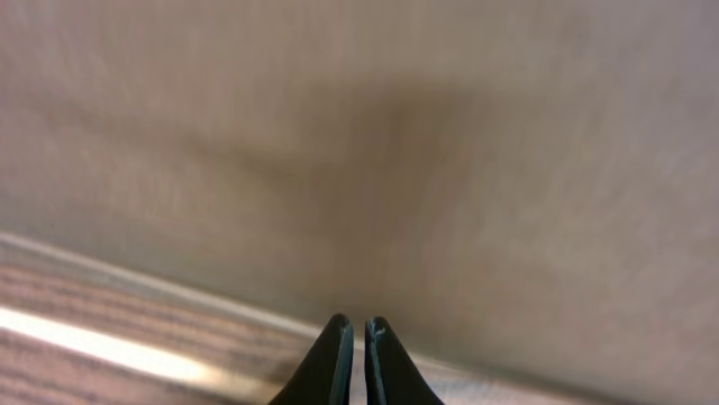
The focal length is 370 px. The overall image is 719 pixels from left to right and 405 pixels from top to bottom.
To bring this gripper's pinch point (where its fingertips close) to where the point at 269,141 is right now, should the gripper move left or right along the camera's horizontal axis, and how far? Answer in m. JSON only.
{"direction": "left", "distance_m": 0.024}

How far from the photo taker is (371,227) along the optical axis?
11.1 centimetres

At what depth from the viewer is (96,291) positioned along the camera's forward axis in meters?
0.14

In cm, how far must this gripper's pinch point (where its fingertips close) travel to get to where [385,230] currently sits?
3.1

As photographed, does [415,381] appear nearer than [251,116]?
Yes

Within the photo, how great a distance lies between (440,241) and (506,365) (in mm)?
63

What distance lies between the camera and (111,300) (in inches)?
5.56

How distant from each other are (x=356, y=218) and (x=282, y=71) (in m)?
0.05

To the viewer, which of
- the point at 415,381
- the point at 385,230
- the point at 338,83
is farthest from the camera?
the point at 385,230

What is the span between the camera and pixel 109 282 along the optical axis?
0.15 metres

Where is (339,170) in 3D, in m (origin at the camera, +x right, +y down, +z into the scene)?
(-0.006, -0.009, 0.101)

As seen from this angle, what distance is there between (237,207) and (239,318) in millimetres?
50

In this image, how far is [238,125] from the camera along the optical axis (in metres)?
0.10

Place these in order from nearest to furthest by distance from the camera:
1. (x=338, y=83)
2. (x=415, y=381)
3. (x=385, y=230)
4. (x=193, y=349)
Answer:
(x=415, y=381), (x=338, y=83), (x=385, y=230), (x=193, y=349)

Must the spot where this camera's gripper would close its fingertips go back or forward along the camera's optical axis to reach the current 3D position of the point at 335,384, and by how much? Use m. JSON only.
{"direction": "back", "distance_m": 0.029}

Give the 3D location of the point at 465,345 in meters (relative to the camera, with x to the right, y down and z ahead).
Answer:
(0.038, 0.052, 0.133)

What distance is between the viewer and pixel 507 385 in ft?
0.45

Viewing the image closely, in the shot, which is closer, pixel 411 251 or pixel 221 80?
pixel 221 80

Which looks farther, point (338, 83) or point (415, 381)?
point (338, 83)

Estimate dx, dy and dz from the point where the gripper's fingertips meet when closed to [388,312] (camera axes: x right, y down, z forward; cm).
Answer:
(1.1, 0.5, 3.4)

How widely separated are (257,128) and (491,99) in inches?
2.34

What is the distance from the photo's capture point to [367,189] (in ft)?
0.34

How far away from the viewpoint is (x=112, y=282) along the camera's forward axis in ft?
0.48

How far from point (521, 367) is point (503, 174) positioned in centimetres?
8.3

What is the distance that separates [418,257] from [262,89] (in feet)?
0.22

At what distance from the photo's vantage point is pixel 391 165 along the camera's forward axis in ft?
0.32

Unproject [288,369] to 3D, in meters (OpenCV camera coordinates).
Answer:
(-0.026, 0.060, 0.131)
